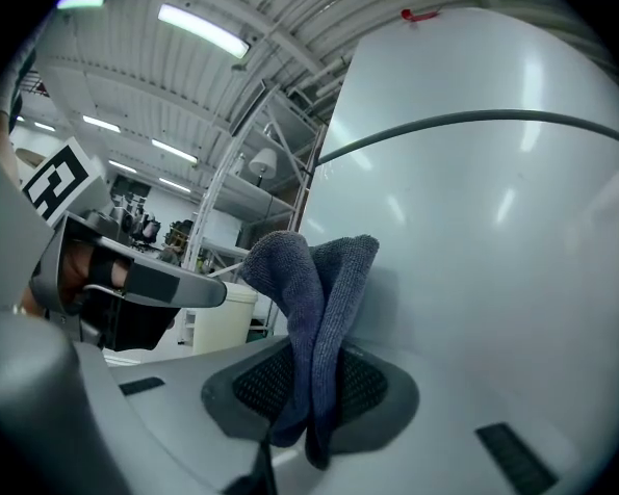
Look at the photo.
depth of the spot at pixel 428,296
Answer in inches. Return JSON.

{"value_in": 3.0}

How far is the spot at pixel 297,214 away from the spot at pixel 405,320? Answer in inches. Return JSON.

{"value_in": 44.9}

What depth would a depth sensor at the camera report for the spot at pixel 298,366? Answer in inches. Return JSON.

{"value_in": 2.9}

Range to the spot at pixel 297,214? Answer in inches. Return JSON.

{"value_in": 46.2}

What's the distance to the spot at pixel 443,187 from the camera position? Answer in inches. Return JSON.

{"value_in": 3.3}

Is the spot at pixel 226,197 farther from the camera than the spot at pixel 405,320, or is it the other way around? Return JSON.

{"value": "spot at pixel 226,197"}

From the camera, how far is the spot at pixel 236,120? Answer in inches. Return JSON.

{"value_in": 80.1}

Say how far the spot at pixel 236,120 is from the spot at pixel 428,296. Answer in inches. Return JSON.

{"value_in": 122.1}

